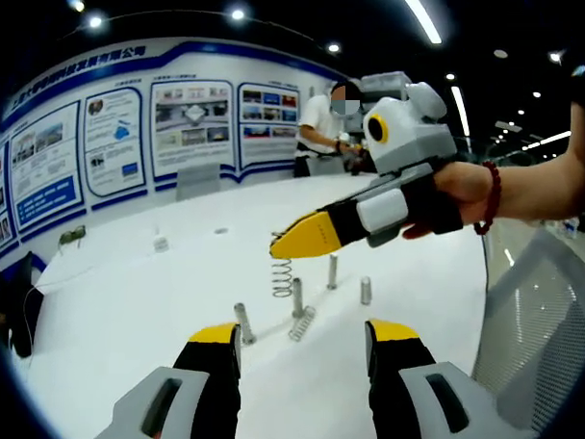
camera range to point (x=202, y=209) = 30.5 in
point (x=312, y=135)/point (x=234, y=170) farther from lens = point (x=234, y=170)
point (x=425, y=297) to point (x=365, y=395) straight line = 7.4 in
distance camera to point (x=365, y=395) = 5.1 in
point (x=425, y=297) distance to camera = 9.8 in
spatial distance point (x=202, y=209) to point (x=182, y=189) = 43.1 in
